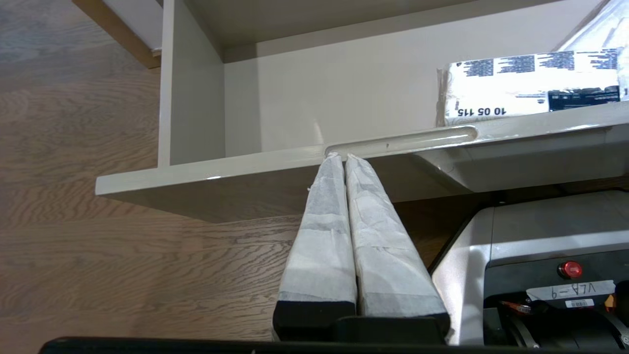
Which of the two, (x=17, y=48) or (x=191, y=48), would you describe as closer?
(x=191, y=48)

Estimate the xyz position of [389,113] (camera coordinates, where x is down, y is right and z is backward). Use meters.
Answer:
(-0.107, 0.116, -0.502)

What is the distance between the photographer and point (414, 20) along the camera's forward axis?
0.533m

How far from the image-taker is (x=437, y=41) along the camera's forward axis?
0.517 m

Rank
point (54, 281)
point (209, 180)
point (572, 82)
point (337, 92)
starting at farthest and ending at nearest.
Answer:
point (54, 281) > point (337, 92) > point (572, 82) > point (209, 180)

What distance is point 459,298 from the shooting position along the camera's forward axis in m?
0.557

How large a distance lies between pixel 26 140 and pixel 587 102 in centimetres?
156.9

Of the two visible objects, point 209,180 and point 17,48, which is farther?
point 17,48

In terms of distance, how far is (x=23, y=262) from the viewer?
3.423 ft

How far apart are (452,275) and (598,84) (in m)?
0.351

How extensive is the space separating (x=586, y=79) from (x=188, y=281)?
96.1 centimetres

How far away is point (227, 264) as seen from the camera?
90.3 centimetres

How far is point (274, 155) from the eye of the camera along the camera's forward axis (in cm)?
29.0

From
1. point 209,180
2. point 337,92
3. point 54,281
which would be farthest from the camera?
point 54,281

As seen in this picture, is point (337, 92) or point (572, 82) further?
point (337, 92)

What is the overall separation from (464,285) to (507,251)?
0.097 metres

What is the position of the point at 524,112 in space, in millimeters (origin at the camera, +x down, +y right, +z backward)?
(-90, 271, -414)

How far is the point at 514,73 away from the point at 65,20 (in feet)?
5.239

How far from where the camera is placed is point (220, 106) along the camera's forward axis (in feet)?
1.770

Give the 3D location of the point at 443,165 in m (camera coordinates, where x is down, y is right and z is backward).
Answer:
(-0.016, 0.125, -0.310)

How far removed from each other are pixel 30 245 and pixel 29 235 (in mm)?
34

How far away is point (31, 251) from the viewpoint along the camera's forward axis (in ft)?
3.427

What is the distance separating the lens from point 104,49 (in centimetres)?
118.5
